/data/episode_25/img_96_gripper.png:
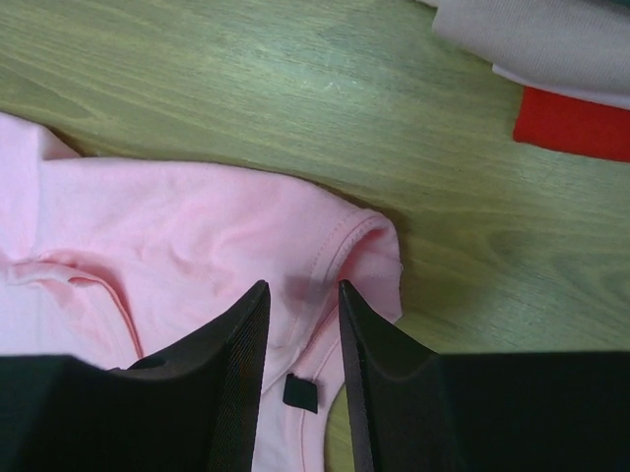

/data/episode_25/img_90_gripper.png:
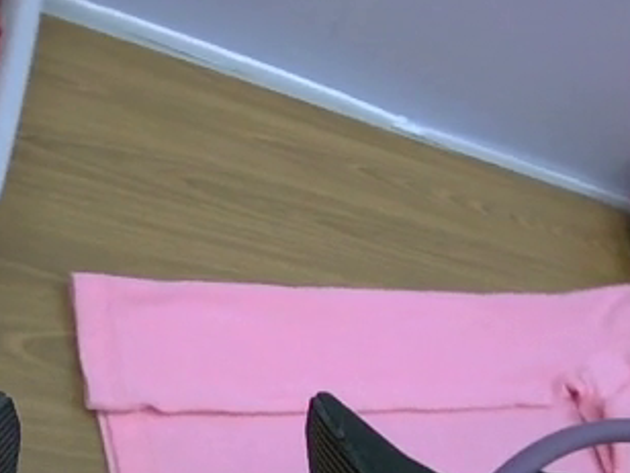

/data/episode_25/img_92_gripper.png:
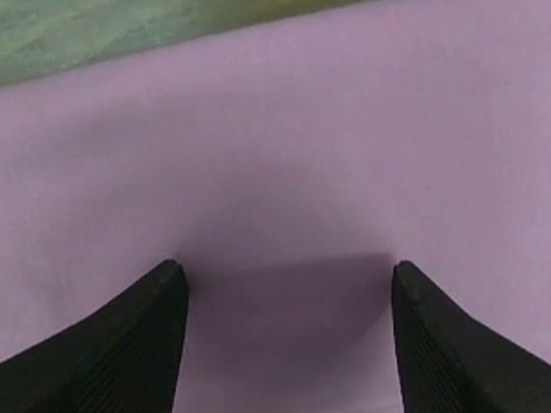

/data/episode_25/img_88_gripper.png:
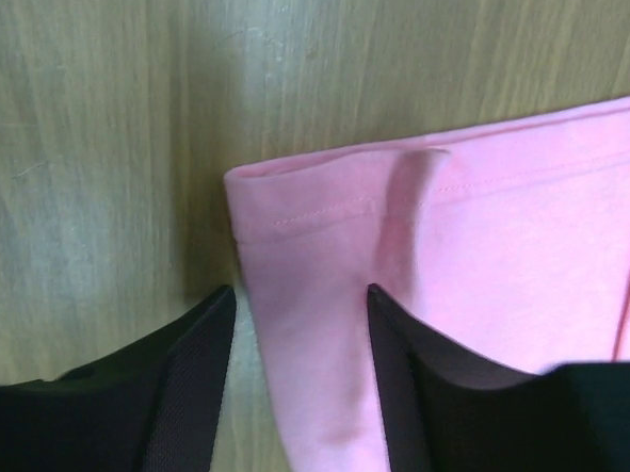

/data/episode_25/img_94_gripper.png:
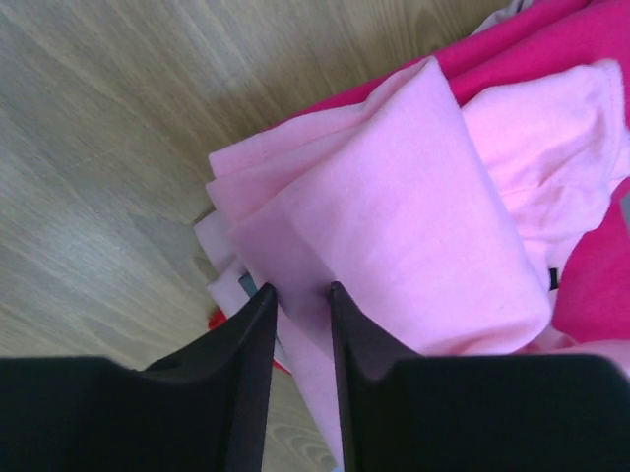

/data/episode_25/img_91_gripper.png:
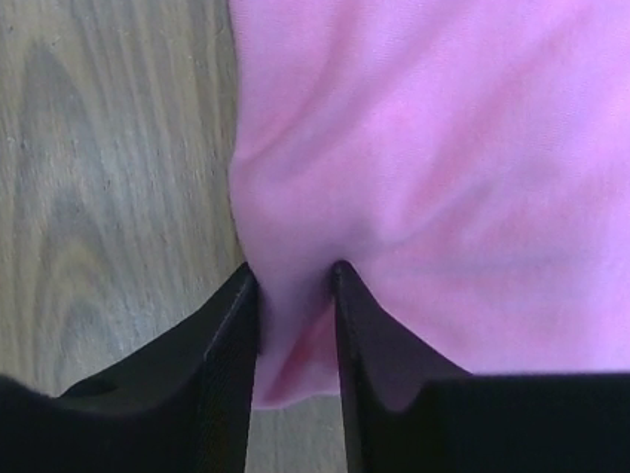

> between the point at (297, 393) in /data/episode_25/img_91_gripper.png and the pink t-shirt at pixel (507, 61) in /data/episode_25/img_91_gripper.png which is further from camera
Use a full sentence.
Comparing how far the point at (297, 393) in /data/episode_25/img_91_gripper.png and the pink t-shirt at pixel (507, 61) in /data/episode_25/img_91_gripper.png are from the camera, the farther is the point at (297, 393) in /data/episode_25/img_91_gripper.png.
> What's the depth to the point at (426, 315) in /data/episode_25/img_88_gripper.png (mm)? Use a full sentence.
The point at (426, 315) in /data/episode_25/img_88_gripper.png has a depth from the camera of 177 mm.
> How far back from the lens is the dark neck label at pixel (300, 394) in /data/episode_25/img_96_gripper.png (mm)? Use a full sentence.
The range from the camera to the dark neck label at pixel (300, 394) in /data/episode_25/img_96_gripper.png is 190 mm.
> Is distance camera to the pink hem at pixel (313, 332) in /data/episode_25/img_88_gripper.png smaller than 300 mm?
Yes.
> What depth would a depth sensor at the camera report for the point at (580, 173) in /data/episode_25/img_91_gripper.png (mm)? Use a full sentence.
The depth of the point at (580, 173) in /data/episode_25/img_91_gripper.png is 141 mm.
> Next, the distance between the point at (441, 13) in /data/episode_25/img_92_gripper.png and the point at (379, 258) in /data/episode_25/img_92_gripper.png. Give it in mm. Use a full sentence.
Measured point to point, the point at (441, 13) in /data/episode_25/img_92_gripper.png and the point at (379, 258) in /data/episode_25/img_92_gripper.png are 53 mm apart.
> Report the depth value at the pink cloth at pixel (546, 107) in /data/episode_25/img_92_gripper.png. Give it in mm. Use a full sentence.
The picture puts the pink cloth at pixel (546, 107) in /data/episode_25/img_92_gripper.png at a depth of 144 mm.
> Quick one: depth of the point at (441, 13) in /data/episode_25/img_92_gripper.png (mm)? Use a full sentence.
The estimated depth of the point at (441, 13) in /data/episode_25/img_92_gripper.png from the camera is 139 mm.
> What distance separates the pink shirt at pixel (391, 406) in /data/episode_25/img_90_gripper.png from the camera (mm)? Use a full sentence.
In camera coordinates, the pink shirt at pixel (391, 406) in /data/episode_25/img_90_gripper.png has a depth of 554 mm.
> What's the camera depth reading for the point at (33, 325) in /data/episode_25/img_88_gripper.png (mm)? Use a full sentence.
The camera is separated from the point at (33, 325) in /data/episode_25/img_88_gripper.png by 139 mm.
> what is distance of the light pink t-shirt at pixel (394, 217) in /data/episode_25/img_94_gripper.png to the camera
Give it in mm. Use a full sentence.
Looking through the camera, the light pink t-shirt at pixel (394, 217) in /data/episode_25/img_94_gripper.png is about 141 mm away.
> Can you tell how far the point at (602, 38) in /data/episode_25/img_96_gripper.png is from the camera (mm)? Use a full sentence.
Relative to the camera, the point at (602, 38) in /data/episode_25/img_96_gripper.png sits at a depth of 90 mm.
